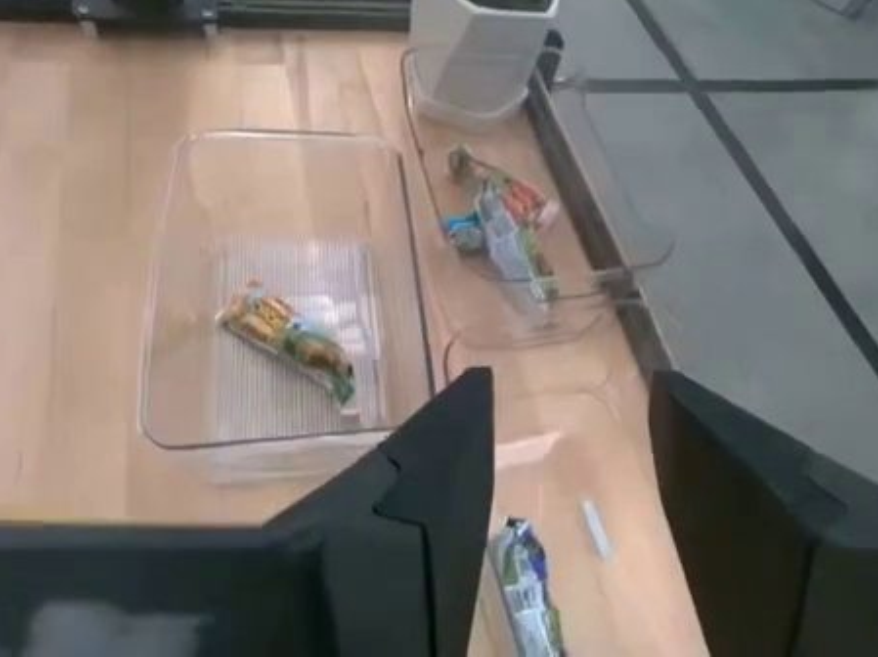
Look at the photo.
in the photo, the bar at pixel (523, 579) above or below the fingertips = Below.
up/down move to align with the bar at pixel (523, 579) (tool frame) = Down: 26.5 centimeters.
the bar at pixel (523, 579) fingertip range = 35.2 centimeters.
